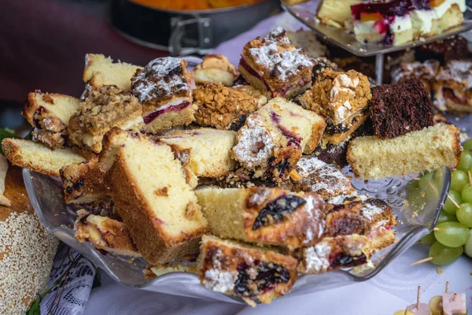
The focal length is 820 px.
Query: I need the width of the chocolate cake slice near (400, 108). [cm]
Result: 5.2 cm
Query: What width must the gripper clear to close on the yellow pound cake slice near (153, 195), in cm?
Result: 5.8 cm
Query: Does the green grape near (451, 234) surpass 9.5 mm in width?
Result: yes
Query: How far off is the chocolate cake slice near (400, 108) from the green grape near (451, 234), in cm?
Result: 11.4 cm
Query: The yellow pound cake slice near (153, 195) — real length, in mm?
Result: 106 mm
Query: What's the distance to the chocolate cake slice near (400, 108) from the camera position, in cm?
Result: 68.8 cm
